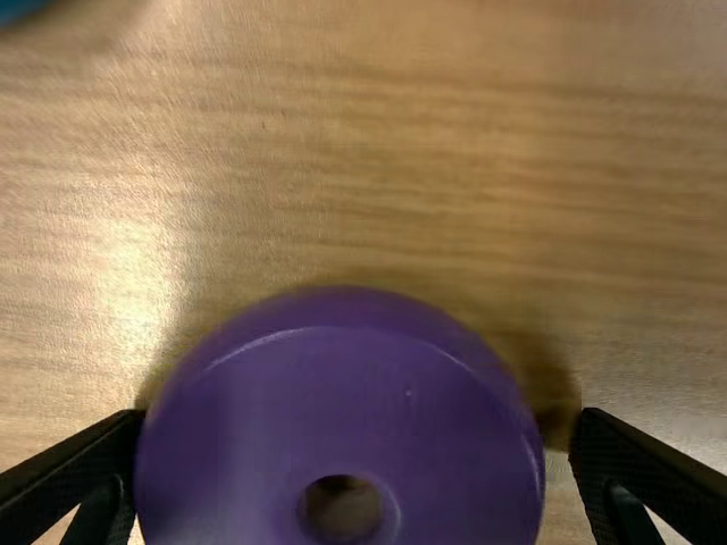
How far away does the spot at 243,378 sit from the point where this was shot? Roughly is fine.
7 cm
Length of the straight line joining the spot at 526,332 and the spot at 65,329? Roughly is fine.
10 cm
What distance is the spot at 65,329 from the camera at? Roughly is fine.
9 cm
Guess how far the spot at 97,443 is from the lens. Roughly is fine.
8 cm
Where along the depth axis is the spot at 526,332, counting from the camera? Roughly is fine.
9 cm
